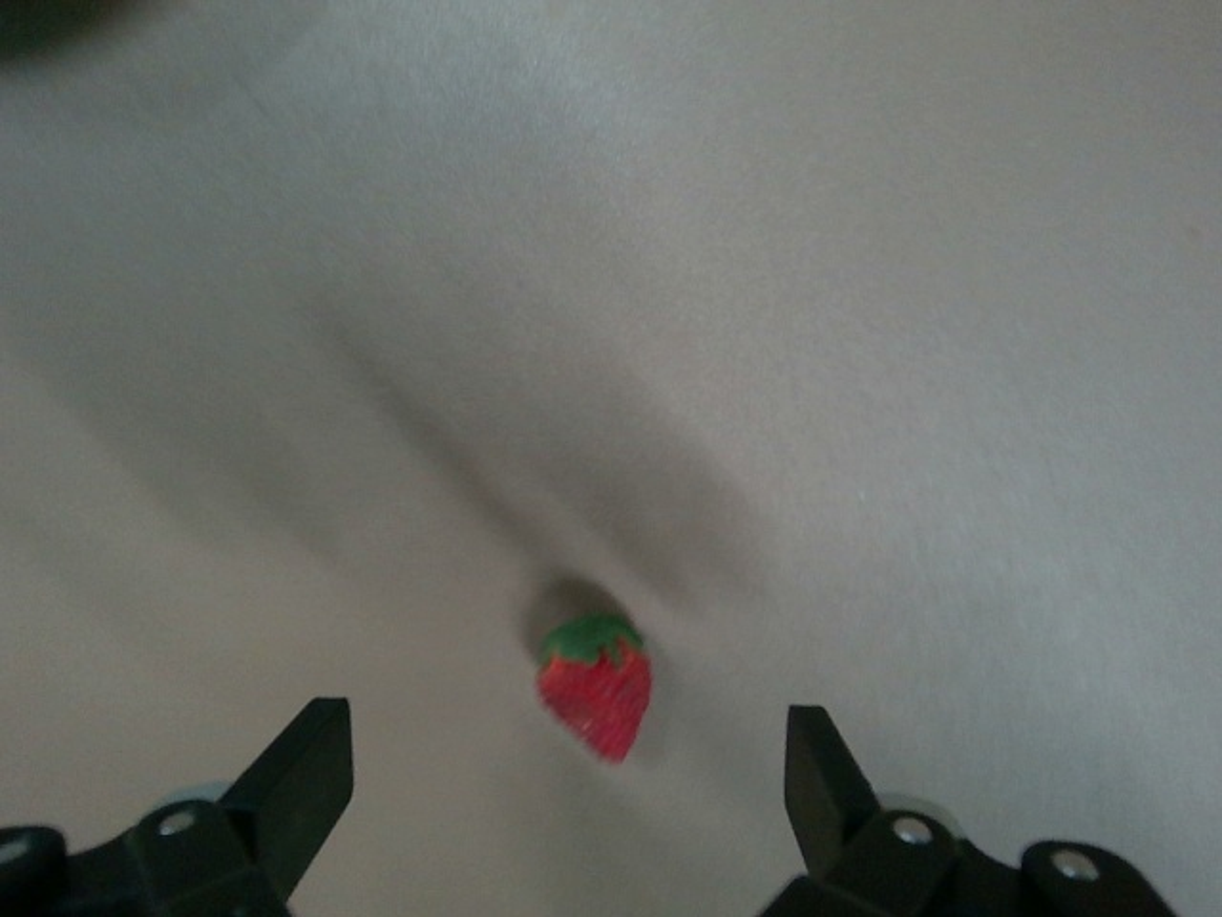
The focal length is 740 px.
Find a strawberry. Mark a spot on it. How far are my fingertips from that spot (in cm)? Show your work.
Where the fingertips would meet: at (570, 746), depth ≈ 16.4 cm
Strawberry: at (592, 682), depth ≈ 18.6 cm
Ahead = object depth - fingertip depth = 18.6 - 16.4 = 2.2 cm
Right of the fingertips ≈ 0.4 cm
Down from the fingertips ≈ -0.8 cm
Total distance = sqrt(ahead^2 + right^2 + down^2) = sqrt(2.2^2 + 0.4^2 + (-0.8)^2) = 2.4 cm
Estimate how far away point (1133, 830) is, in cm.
20.4
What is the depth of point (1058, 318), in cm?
18.4
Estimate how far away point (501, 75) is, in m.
0.189
